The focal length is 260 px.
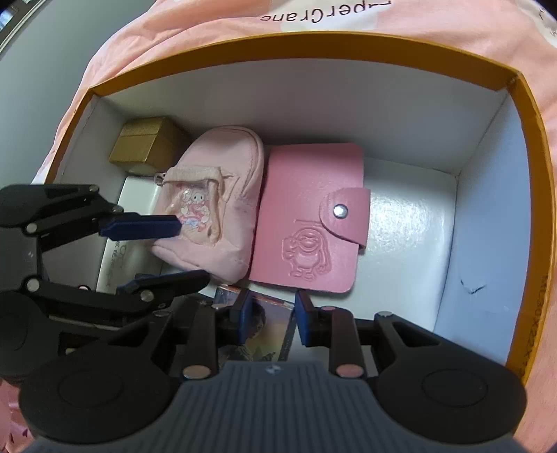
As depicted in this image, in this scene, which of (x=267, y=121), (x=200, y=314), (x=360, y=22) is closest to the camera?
(x=200, y=314)

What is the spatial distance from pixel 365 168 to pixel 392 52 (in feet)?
0.329

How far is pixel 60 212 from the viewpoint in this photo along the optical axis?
4.83 inches

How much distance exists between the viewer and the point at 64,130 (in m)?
0.335

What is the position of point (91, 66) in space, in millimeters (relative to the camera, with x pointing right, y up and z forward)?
(-333, 309, 315)

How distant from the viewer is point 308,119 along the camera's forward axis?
0.156 meters

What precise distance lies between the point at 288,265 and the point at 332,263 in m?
0.027

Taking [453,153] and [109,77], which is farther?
[109,77]

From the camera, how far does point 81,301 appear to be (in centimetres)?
9.4

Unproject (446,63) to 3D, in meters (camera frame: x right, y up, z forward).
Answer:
(0.073, 0.072, 0.074)

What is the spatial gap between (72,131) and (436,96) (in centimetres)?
25.0

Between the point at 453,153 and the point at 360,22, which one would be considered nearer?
the point at 453,153

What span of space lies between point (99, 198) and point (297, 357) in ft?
0.555

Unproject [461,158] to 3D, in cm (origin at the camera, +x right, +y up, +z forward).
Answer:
(12.4, 5.1, 13.5)

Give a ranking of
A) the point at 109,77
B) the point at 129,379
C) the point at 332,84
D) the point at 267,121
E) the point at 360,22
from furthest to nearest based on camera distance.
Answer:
1. the point at 109,77
2. the point at 360,22
3. the point at 267,121
4. the point at 332,84
5. the point at 129,379

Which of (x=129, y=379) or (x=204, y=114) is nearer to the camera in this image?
(x=129, y=379)

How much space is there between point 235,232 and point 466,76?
0.503ft

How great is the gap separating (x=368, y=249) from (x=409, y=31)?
0.208 m

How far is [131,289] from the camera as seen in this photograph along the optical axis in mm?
117

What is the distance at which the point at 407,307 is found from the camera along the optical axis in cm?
15.3

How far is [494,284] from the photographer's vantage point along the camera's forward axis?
85 millimetres

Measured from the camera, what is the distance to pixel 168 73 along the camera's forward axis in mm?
132

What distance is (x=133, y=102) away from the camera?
0.557 feet
